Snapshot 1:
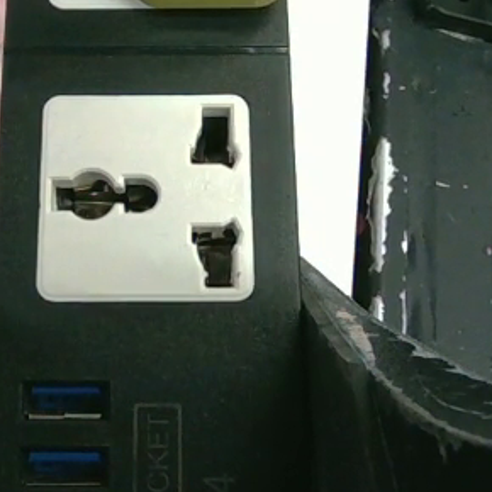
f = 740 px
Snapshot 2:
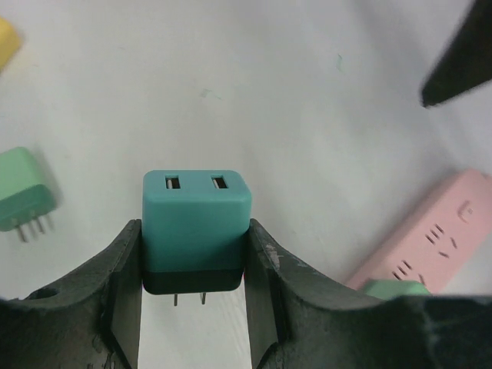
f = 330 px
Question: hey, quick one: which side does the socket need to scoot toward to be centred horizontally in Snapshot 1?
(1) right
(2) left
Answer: 1

